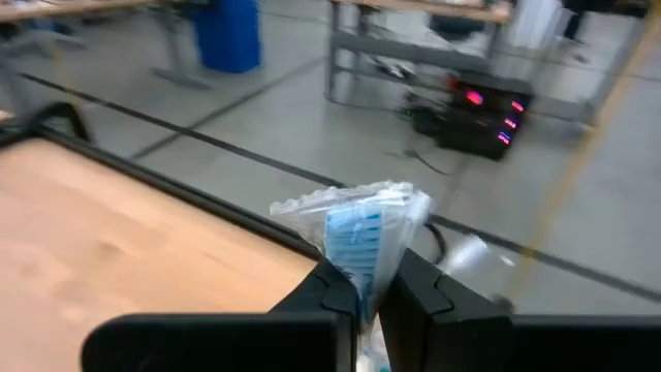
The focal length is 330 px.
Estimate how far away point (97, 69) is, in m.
3.124
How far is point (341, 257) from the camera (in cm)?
8.0
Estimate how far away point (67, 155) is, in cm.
60.0
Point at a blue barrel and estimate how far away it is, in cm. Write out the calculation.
Position in the image: (225, 21)
Edge pixels: (197, 38), (258, 34)
Size in pixels = √((258 − 197)² + (38 − 34)²) = 61 px
True size ≈ 58.3 cm
Distance from the camera = focal length × true size ÷ size in pixels = 330 × 58.3 ÷ 61 = 315.4 cm
